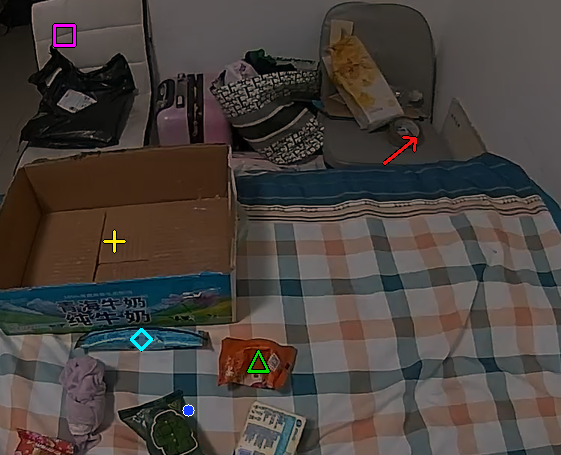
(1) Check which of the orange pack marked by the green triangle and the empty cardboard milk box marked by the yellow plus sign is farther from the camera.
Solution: the empty cardboard milk box
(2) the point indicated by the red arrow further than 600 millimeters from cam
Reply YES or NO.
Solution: YES
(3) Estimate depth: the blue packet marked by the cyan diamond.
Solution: approx. 544 millimeters
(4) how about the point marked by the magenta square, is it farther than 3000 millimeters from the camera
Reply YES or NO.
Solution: NO
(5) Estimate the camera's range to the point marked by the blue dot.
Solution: approx. 503 millimeters
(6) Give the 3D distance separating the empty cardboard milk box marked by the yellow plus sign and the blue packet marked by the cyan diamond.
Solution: approx. 197 millimeters
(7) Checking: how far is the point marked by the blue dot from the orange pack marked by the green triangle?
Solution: approx. 101 millimeters
